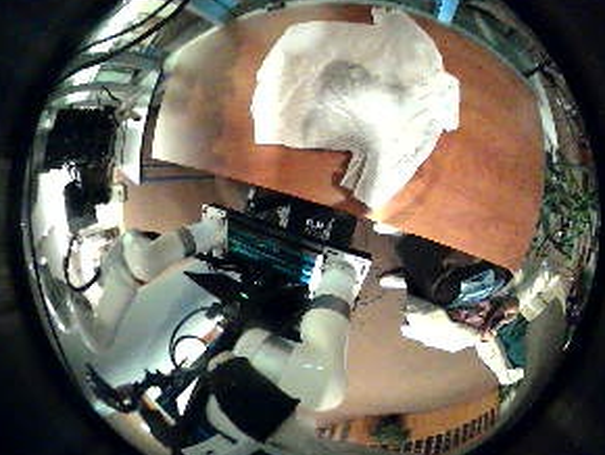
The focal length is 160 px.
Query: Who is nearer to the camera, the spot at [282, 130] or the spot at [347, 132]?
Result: That would be the spot at [347, 132].
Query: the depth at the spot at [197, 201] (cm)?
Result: It's about 163.2 centimetres away.
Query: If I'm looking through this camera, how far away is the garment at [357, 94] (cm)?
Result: Approximately 23.5 centimetres.
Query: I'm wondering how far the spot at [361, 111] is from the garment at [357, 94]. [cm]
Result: Best guess: 3.9 centimetres.
